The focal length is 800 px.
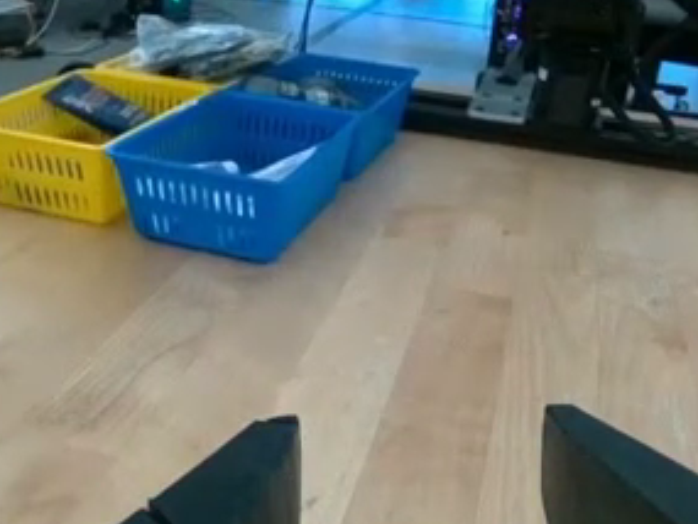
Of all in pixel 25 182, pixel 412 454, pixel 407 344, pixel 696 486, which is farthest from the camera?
pixel 25 182

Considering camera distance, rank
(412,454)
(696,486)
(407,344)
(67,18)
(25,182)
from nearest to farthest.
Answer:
(696,486) → (412,454) → (407,344) → (25,182) → (67,18)

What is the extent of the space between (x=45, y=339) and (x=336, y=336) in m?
0.141

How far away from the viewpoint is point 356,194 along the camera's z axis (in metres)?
0.569

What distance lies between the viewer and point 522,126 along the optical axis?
0.692m

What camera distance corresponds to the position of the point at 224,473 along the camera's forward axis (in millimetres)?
82

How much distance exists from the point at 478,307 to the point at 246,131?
0.233 metres

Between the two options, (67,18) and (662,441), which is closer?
(662,441)

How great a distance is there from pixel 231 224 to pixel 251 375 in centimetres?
11.6

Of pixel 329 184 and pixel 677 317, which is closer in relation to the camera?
pixel 677 317

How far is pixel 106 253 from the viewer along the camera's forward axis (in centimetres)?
46.1

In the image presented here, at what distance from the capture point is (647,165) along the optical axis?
2.223 ft

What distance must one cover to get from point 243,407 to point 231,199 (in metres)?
0.139

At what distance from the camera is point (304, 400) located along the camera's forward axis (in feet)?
1.146

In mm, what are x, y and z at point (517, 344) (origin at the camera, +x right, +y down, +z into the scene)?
(86, 42, 406)

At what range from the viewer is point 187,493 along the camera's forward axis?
0.255ft

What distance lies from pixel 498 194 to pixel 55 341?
13.40 inches

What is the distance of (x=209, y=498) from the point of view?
0.076m

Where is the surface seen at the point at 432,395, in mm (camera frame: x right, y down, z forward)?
(38, 61, 360)

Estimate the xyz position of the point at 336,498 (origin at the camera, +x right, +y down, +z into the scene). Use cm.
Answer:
(-0.5, 8.9, 29.6)

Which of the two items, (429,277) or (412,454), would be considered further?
(429,277)

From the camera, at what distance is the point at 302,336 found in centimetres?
39.8

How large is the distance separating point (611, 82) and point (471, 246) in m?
0.292
